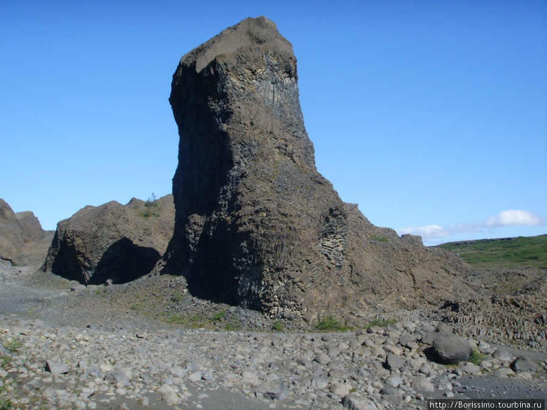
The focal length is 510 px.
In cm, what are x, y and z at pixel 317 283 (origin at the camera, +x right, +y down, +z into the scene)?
(148, 263, 1700)

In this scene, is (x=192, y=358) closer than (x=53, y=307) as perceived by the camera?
Yes

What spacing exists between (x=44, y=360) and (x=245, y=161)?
36.1 ft

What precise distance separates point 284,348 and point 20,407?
675 cm

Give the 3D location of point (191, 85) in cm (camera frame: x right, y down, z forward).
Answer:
(-371, -540, 2295)

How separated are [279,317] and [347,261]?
561 centimetres

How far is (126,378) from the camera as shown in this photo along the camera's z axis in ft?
33.8

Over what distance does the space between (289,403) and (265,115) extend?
42.3 feet

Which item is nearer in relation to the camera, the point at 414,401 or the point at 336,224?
the point at 414,401

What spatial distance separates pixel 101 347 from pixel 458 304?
12.0 meters

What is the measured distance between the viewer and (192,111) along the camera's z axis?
23219 millimetres

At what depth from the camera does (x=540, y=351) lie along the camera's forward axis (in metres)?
14.6

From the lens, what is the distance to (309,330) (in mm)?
15805

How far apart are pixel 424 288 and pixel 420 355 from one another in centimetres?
932

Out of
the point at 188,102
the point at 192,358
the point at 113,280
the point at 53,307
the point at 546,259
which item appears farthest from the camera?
the point at 546,259

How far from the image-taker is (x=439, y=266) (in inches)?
965

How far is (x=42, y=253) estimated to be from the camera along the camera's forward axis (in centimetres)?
3788

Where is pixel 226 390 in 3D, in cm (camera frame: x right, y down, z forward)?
(-99, 390, 1065)

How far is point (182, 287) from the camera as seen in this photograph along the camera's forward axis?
2006 centimetres

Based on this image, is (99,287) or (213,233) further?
(99,287)

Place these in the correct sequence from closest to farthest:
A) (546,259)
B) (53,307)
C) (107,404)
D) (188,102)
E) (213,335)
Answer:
(107,404) → (213,335) → (53,307) → (188,102) → (546,259)

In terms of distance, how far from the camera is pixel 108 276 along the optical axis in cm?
2852

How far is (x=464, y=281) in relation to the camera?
24016 millimetres
